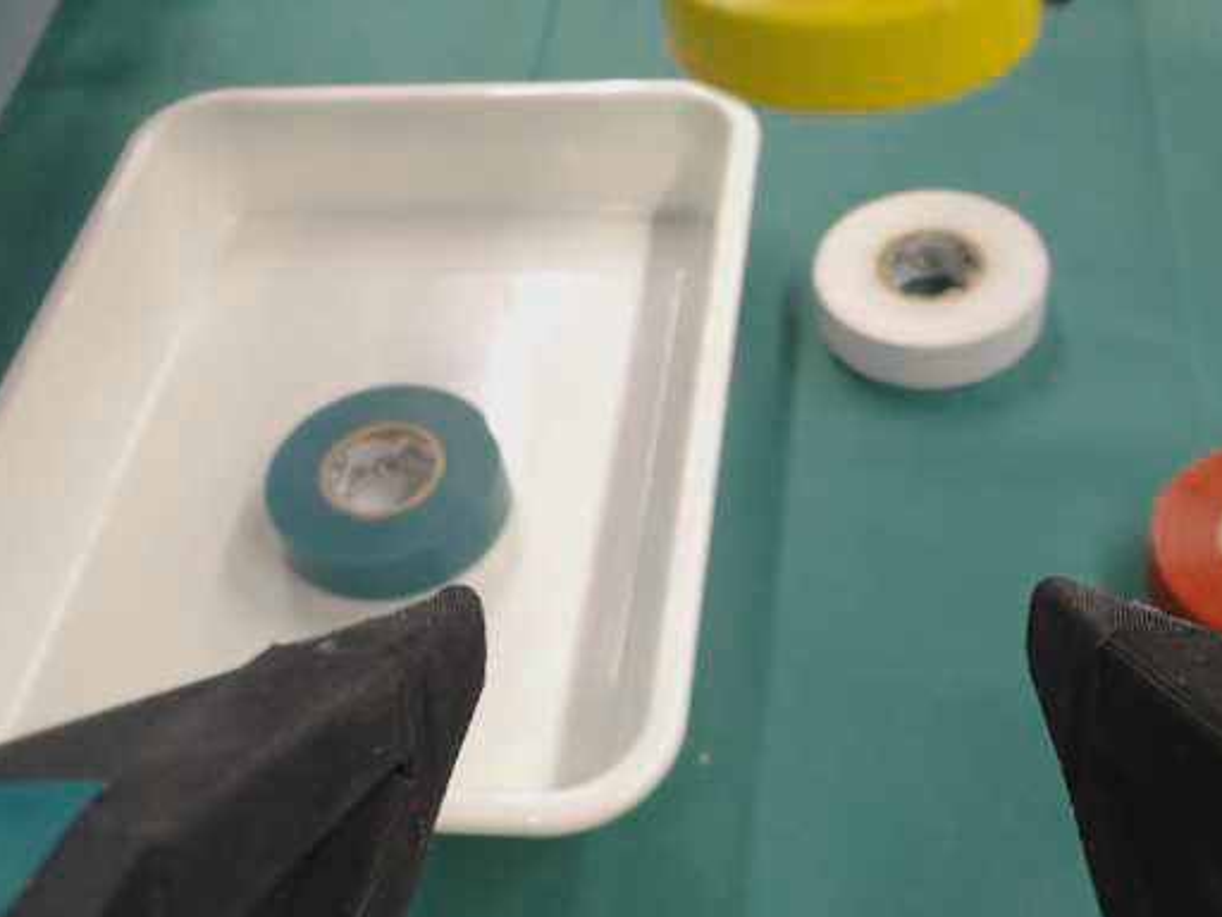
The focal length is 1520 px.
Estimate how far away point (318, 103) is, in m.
0.541
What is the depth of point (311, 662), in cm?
13.1
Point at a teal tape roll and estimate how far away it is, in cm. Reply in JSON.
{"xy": [387, 488], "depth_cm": 46.6}
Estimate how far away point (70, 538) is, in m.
0.470
